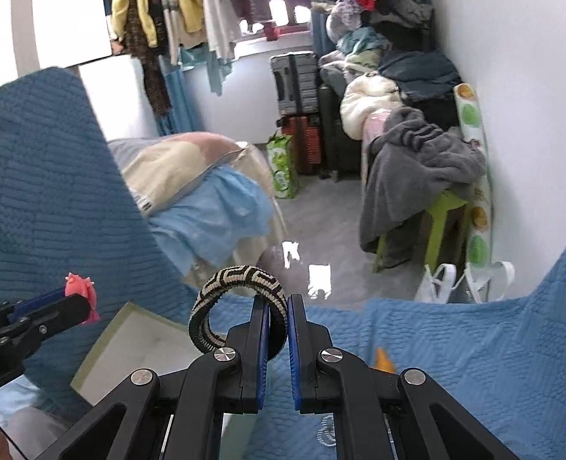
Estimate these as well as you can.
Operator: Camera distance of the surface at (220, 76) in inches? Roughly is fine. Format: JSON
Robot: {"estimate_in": 62}
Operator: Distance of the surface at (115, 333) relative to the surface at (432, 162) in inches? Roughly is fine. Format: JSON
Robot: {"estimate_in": 32}
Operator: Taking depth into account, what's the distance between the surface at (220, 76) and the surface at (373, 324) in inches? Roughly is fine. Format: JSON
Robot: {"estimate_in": 70}
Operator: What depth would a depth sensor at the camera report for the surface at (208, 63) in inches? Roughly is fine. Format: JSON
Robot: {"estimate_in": 59}
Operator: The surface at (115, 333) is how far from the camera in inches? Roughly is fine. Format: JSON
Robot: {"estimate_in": 14}
